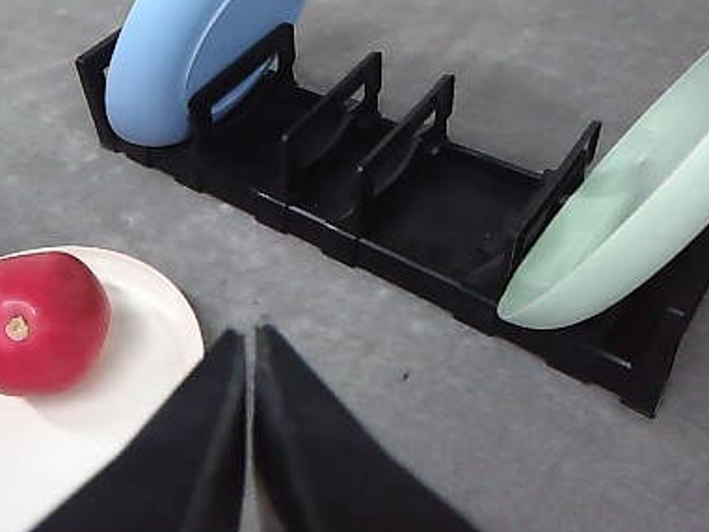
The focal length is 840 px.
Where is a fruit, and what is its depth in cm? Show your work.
Position in the image: (34, 317)
Opposite edges: (34, 253), (34, 393)
Size in the image = 393 − 253 = 140 px
True size ≈ 7.1 cm
Distance = focal length × true size ÷ size in the image = 840 × 7.1 ÷ 140 = 42.6 cm
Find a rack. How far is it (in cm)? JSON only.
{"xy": [436, 214], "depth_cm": 52.4}
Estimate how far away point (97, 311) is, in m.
0.45
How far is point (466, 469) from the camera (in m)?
0.41
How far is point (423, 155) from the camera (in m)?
0.56
